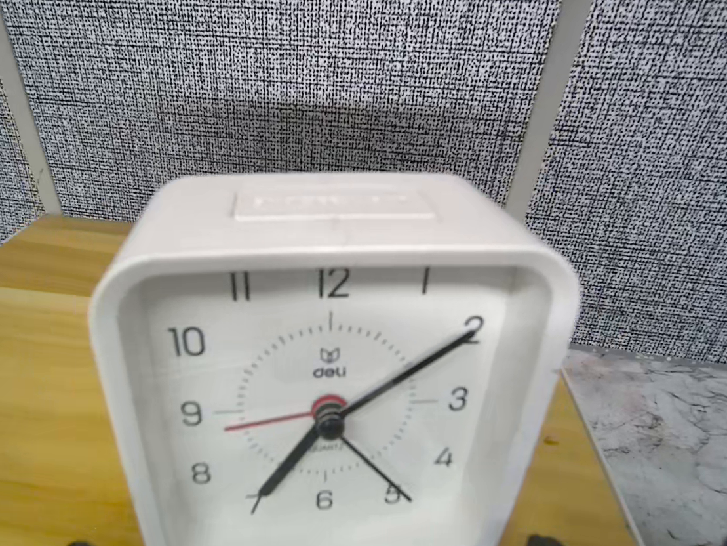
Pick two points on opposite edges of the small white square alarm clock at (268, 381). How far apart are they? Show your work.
Real size: about 8.7 cm
Endpoints: (104, 390), (560, 367)
Apparent size = sqrt((560 - 104)^2 + (390 - 367)^2) = 457 px
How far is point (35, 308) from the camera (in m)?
0.209
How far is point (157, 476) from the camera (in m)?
0.101
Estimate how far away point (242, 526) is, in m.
0.117
